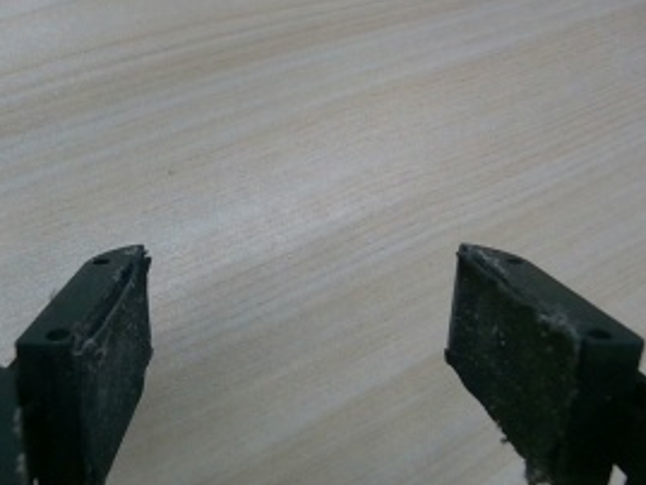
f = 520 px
Okay, the spot at [147, 435] versus the spot at [130, 39]: which one's closer to the camera?
Options: the spot at [130, 39] | the spot at [147, 435]
the spot at [147, 435]
From where this photo was taken, how far away is the spot at [620, 3]?
Options: 22.9 cm | 11.9 cm | 6.2 cm
22.9 cm
Quick sanity check: the spot at [404, 354] more than 6 cm out from the camera?
Options: Yes | No
Yes
I want to know how far the spot at [402, 306] is from the camera.
Options: 14.9 cm | 31.7 cm | 67.1 cm | 7.0 cm
14.9 cm
Quick one: depth of the spot at [157, 54]?
Options: 15.4 cm | 22.8 cm | 10.5 cm
15.4 cm
At what distance from the camera does the spot at [267, 243] appear?
Options: 57.9 cm | 116.4 cm | 14.3 cm | 28.8 cm
14.3 cm
What distance separates the spot at [147, 435] from the spot at [620, 3]?
Options: 13.1 cm | 45.0 cm | 24.3 cm
24.3 cm
